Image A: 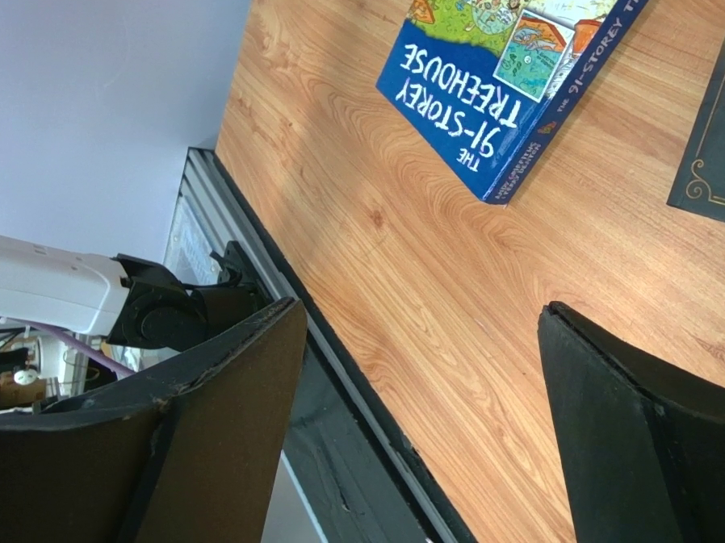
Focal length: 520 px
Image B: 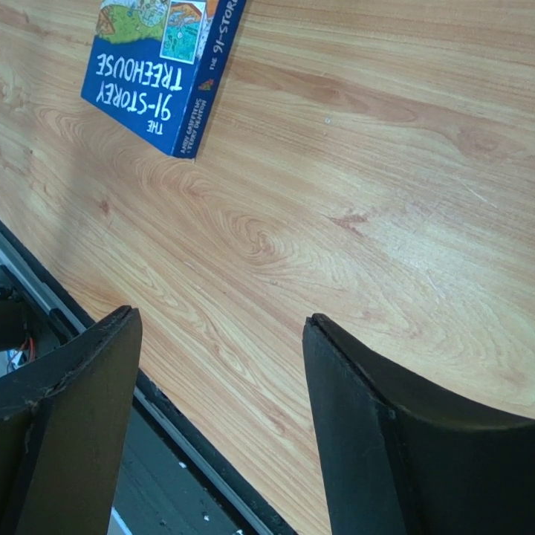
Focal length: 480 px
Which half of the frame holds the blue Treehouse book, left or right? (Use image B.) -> Left.
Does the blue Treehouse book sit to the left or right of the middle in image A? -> Right.
